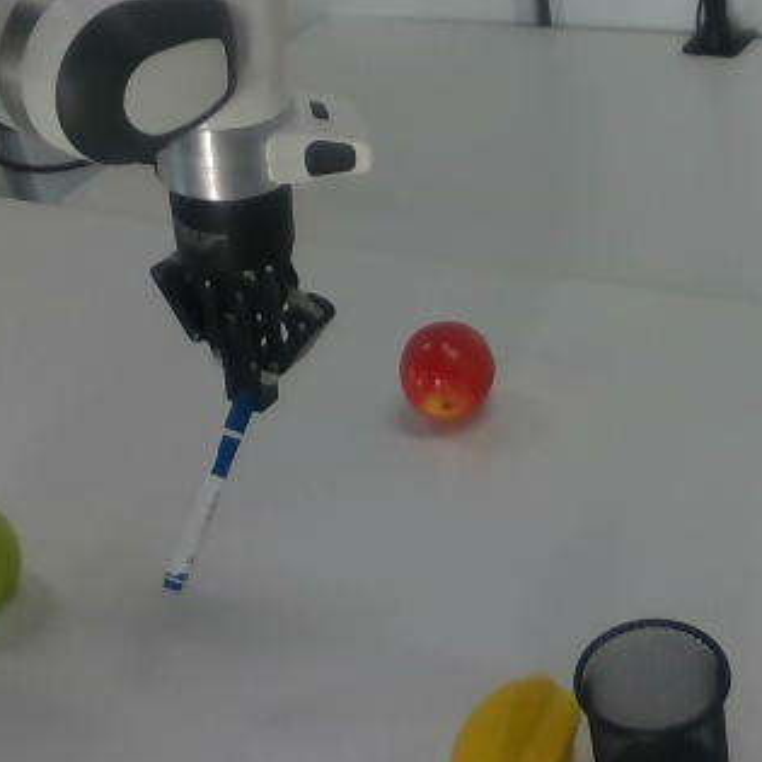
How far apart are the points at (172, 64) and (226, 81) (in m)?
0.042
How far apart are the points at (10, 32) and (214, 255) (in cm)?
19.7
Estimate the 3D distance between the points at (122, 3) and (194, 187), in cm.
14.6
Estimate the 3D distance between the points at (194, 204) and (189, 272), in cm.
8.4
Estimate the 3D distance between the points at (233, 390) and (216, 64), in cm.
28.4
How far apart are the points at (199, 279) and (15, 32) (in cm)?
23.4
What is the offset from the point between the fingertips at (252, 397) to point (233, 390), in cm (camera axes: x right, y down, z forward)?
-1.2, -0.5, -0.9
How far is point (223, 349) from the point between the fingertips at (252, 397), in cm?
4.8
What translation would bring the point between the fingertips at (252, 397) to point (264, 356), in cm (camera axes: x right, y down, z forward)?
1.5, -2.9, -4.2
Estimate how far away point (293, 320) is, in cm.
93.3
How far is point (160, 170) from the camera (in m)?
0.881
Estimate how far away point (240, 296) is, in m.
0.935
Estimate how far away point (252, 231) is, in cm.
89.8
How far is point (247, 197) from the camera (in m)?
0.897
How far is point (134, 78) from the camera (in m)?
0.750
